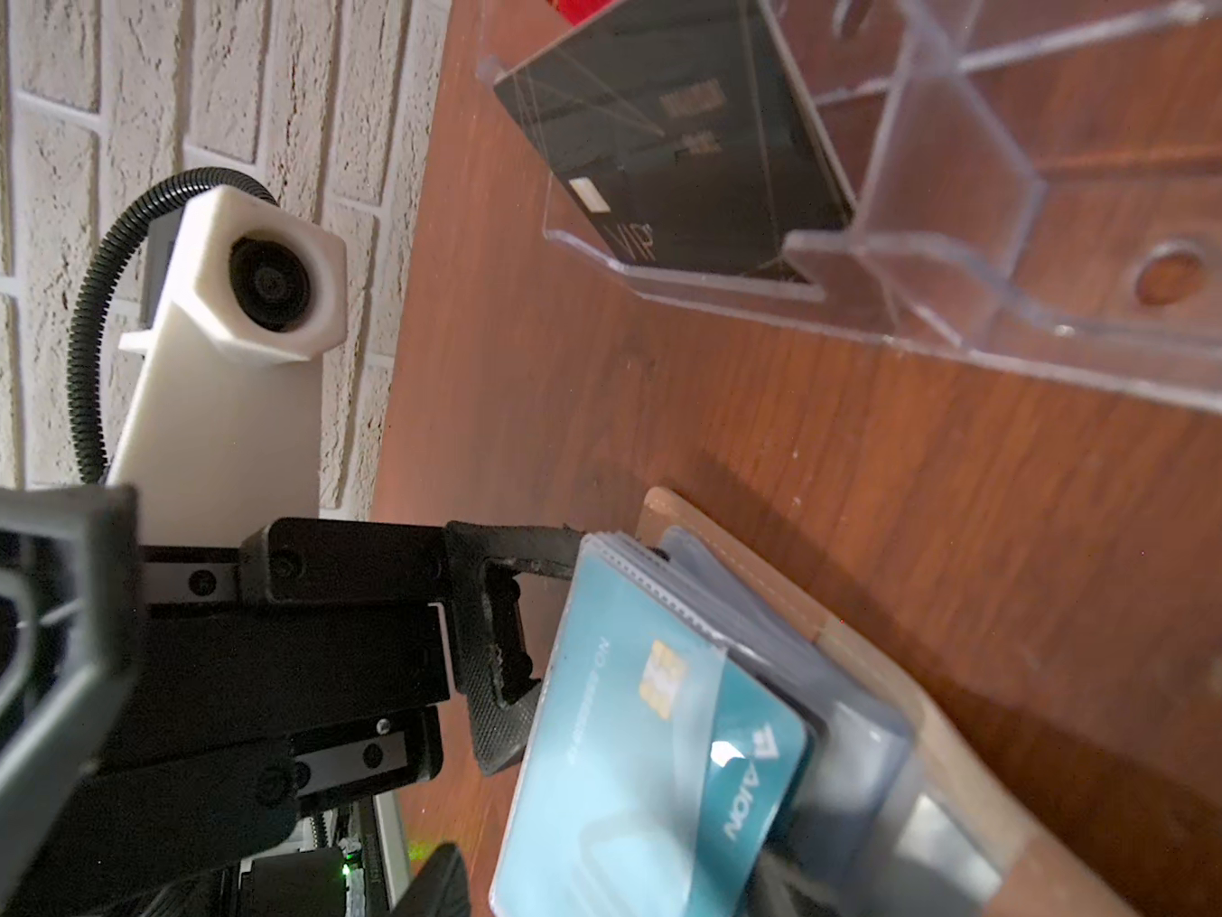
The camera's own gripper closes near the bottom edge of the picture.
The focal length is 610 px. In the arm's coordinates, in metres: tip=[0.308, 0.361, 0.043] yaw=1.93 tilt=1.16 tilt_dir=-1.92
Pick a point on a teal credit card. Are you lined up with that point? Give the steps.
Teal credit card: pixel (620, 798)
Going straight down, the gripper lands at: (668, 859)
Offset right in the image ≈ -0.011 m
Offset up in the image ≈ 0.007 m
Image right, in the arm's axes = (cos(yaw), sin(yaw)) = (cos(1.93), sin(1.93)) = (-0.352, 0.936)
Image up, in the arm's axes = (-sin(yaw), cos(yaw)) = (-0.936, -0.352)
Move = offset right · image right + offset up · image up = -0.011 · (-0.352, 0.936) + 0.007 · (-0.936, -0.352) = (-0.003, -0.013) m
Goal = tip + move = (0.308, 0.361) + (-0.003, -0.013) = (0.305, 0.348) m
Distance to move = √((-0.003)² + (-0.013)²) = 0.013 m
Lined up (within 0.02 m)? 0.013 < 0.02, so yes
